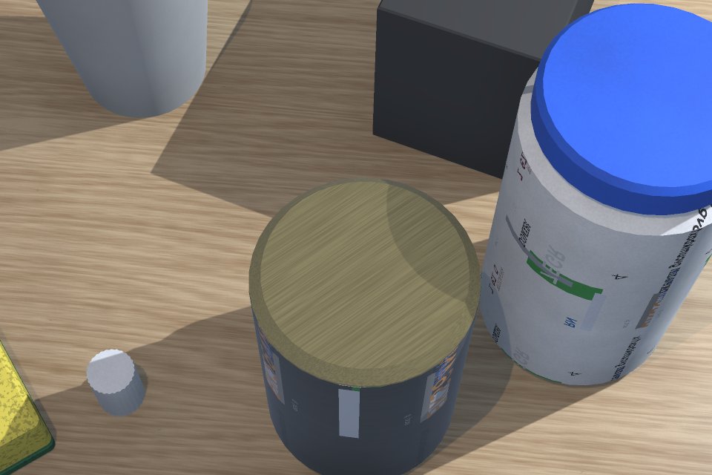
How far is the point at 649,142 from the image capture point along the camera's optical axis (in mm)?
341

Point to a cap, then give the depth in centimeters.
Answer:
(116,382), 43.7 centimeters

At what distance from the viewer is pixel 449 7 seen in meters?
0.443

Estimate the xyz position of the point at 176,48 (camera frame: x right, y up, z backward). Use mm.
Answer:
(-75, 79, -484)

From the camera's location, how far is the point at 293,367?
0.357 m

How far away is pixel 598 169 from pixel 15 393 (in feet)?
0.757

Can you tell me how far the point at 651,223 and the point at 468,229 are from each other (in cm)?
15.5

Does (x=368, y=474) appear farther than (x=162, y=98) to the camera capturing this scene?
No

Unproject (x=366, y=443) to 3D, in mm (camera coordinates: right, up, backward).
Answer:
(4, -71, -399)

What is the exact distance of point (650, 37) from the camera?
36.0 centimetres

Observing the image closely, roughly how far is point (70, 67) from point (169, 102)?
0.056 m

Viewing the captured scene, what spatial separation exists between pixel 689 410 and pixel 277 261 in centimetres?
19.3

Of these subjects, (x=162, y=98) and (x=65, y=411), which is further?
(x=162, y=98)

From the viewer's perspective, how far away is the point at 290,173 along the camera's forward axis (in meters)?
0.511

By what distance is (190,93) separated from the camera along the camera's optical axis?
0.526m

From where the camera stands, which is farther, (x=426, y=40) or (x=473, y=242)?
(x=473, y=242)

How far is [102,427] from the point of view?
0.455 meters

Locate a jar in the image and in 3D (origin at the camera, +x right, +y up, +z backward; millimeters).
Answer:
(604,195), at (73, 12, -342)

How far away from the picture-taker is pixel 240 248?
49.3 centimetres
